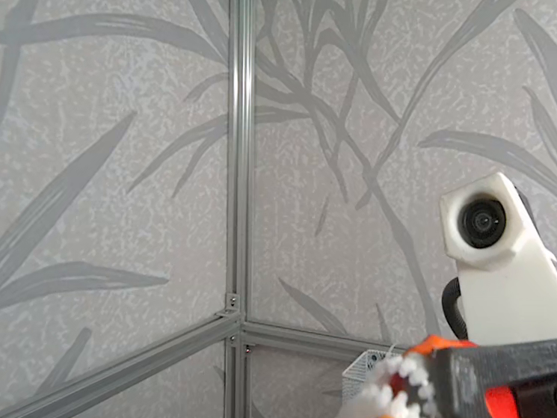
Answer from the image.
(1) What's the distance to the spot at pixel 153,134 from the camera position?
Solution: It's about 0.800 m away.
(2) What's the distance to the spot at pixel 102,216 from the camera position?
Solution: It's about 0.748 m away.
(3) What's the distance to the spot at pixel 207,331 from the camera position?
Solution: It's about 0.909 m away.
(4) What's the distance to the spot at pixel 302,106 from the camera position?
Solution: It's about 0.875 m away.
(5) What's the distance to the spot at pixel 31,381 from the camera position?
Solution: It's about 0.697 m away.
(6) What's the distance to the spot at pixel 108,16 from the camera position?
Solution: It's about 0.718 m away.
